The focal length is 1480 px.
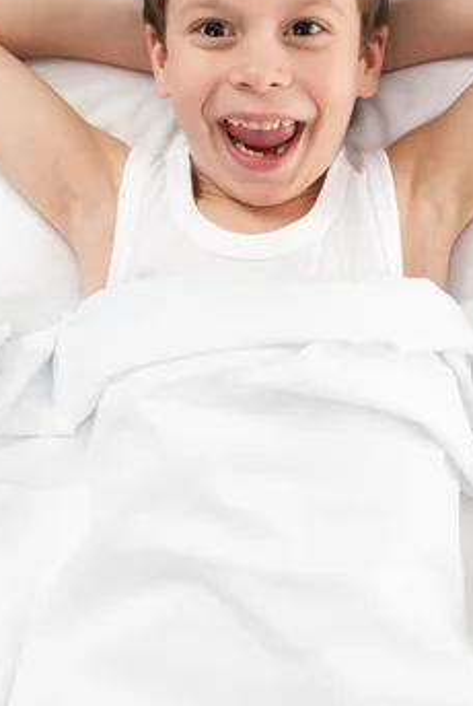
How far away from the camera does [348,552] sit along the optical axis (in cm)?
102

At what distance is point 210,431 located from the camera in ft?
3.52

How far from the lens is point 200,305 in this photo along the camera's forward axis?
3.70ft

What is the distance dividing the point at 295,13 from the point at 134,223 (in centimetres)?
22

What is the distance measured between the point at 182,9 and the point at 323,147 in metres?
0.16

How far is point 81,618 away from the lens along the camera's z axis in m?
1.04

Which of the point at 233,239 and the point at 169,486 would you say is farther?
the point at 233,239

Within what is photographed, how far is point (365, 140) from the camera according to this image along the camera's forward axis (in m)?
1.36

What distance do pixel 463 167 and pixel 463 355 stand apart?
20cm

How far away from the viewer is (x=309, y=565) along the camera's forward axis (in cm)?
101

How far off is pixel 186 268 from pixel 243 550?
312 mm

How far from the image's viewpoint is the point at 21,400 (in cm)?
119

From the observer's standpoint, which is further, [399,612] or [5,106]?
[5,106]

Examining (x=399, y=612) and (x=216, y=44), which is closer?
(x=399, y=612)

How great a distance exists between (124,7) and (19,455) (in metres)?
0.44

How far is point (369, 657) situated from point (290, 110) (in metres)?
0.46

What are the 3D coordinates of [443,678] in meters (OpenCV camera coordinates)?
(0.14, 0.22, 0.99)

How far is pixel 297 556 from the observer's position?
1.01m

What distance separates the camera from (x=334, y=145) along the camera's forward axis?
4.08ft

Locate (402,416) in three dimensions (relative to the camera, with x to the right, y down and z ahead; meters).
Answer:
(0.12, 0.05, 1.08)

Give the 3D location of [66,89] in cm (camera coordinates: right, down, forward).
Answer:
(-16, -24, 137)
